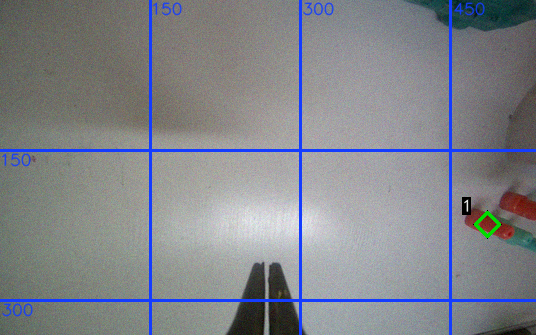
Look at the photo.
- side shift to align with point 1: Right by 30 cm.
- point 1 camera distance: 26 cm.
